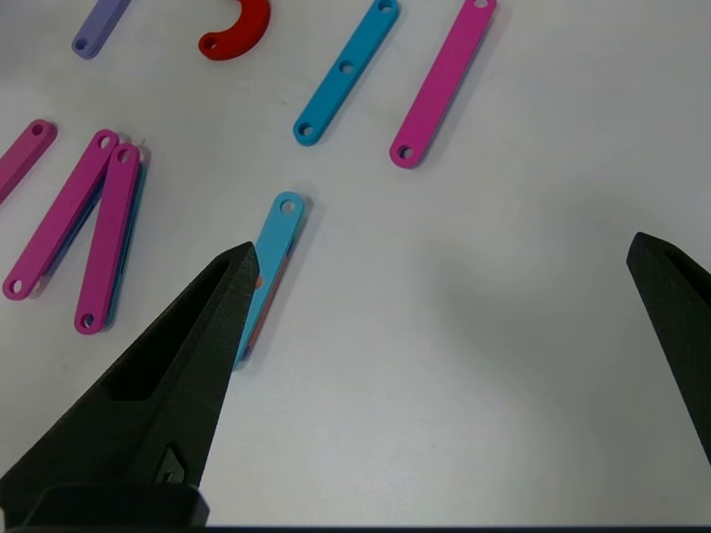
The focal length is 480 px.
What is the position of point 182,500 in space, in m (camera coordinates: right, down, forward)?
(-0.023, 0.031, 0.066)

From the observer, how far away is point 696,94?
0.27 m

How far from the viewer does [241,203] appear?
32.8 centimetres

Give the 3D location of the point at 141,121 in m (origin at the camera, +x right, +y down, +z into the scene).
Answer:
(-0.151, -0.103, 0.361)

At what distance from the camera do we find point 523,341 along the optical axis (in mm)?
266

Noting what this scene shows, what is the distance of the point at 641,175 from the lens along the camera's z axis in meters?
0.27

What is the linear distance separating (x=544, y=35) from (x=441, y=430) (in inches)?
10.03

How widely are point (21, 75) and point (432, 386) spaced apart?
386 millimetres

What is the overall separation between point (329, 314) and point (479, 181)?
123 millimetres

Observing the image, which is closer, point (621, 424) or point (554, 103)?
point (621, 424)

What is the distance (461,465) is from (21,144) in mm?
376

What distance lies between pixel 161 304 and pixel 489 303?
209mm

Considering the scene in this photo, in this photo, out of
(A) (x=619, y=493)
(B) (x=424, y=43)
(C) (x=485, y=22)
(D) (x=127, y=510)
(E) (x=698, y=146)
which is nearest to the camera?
(D) (x=127, y=510)

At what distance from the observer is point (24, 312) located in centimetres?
35.0

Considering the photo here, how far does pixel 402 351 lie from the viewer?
28.2 cm

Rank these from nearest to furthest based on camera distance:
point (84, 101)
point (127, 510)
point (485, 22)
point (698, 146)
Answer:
point (127, 510) → point (698, 146) → point (485, 22) → point (84, 101)

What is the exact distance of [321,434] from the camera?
0.928 feet

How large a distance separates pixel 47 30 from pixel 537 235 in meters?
0.40

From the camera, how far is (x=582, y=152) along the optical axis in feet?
0.92

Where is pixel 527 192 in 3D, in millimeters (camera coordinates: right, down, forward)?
(104, -45, 283)

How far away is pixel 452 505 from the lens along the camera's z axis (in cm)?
25.7

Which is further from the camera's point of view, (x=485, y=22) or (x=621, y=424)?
(x=485, y=22)

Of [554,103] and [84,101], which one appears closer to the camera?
[554,103]
